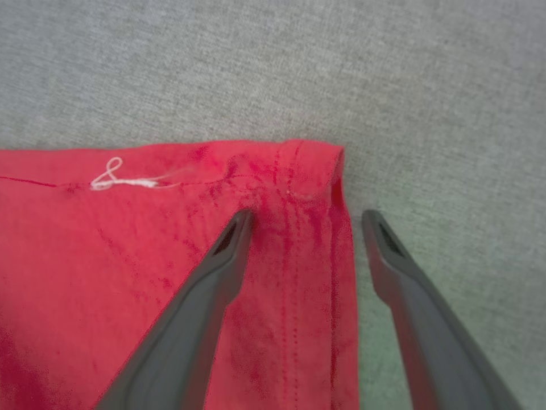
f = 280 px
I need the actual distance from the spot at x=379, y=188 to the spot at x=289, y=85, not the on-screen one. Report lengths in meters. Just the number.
0.051
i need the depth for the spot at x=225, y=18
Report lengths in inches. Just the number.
4.3
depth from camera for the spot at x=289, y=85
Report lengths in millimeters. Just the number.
105
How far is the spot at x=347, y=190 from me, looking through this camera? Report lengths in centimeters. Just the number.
10.3
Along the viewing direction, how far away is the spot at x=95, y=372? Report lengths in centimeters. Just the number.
11.3
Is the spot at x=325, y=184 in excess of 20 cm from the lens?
Nope
